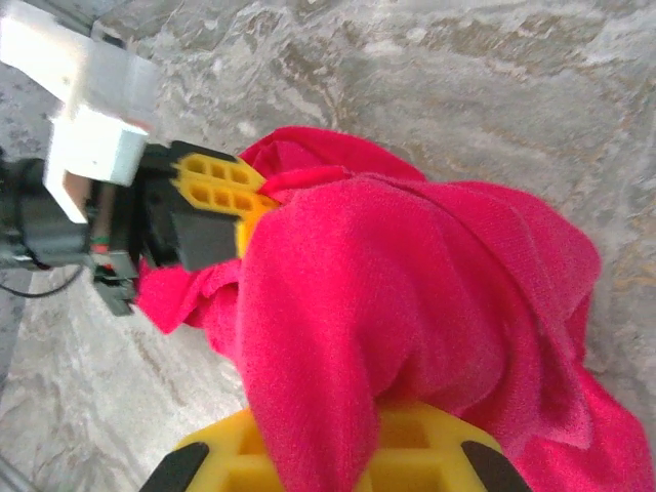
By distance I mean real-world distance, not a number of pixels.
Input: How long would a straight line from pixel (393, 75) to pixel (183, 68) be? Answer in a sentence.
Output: The segment joining pixel (393, 75) and pixel (183, 68) has a length of 306 mm.
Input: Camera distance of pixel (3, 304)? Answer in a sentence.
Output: The photo places pixel (3, 304) at a depth of 664 mm.
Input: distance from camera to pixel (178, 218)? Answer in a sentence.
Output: Seen from the camera, pixel (178, 218) lies at a depth of 199 mm.
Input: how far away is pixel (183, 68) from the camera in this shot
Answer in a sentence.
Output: Seen from the camera, pixel (183, 68) lies at a depth of 502 mm.
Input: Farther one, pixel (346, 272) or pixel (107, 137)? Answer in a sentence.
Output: In this photo, of pixel (346, 272) and pixel (107, 137), the more distant one is pixel (107, 137).
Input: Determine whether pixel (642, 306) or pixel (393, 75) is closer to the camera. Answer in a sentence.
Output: From the camera's viewpoint, the closer of pixel (642, 306) and pixel (393, 75) is pixel (642, 306).
